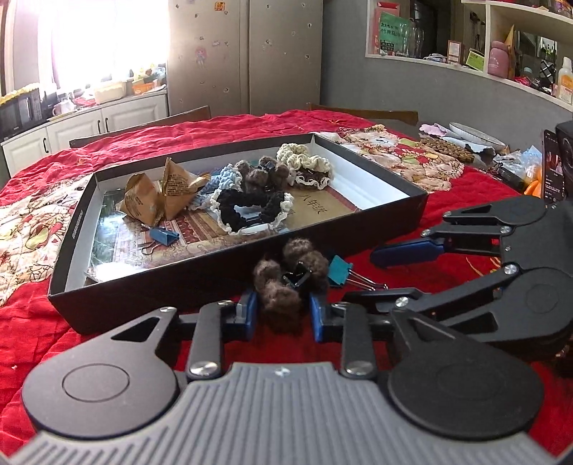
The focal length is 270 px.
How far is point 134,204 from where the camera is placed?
0.737ft

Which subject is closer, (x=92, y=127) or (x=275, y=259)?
(x=275, y=259)

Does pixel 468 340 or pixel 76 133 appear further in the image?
pixel 76 133

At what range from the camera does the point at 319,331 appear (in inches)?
3.84

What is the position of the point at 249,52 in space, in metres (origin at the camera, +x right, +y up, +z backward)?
(-0.182, 0.956, -1.224)

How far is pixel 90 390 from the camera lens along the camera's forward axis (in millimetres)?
42

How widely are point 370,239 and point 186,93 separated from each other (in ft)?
4.480

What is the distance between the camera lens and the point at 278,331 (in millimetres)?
147

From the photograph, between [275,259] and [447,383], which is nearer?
[447,383]

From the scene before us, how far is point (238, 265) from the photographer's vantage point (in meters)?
0.161

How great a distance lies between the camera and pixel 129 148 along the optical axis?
44.6 cm

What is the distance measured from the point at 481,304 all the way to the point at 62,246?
0.275 m

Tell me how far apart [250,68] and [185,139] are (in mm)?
1071

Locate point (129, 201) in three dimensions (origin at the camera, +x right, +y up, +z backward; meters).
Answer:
(-0.148, 0.024, -0.227)

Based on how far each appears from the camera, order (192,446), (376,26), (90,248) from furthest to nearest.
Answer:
1. (376,26)
2. (90,248)
3. (192,446)

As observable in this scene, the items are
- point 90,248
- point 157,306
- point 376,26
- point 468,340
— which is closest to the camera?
point 468,340

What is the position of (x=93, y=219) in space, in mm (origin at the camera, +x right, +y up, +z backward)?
(-203, 8, -233)

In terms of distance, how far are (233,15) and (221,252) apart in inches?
58.26

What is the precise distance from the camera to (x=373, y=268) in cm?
20.2

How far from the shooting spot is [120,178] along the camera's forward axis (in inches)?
11.29

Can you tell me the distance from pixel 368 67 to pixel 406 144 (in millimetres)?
984

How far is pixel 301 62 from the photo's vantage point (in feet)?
4.480

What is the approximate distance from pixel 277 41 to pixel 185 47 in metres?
0.516
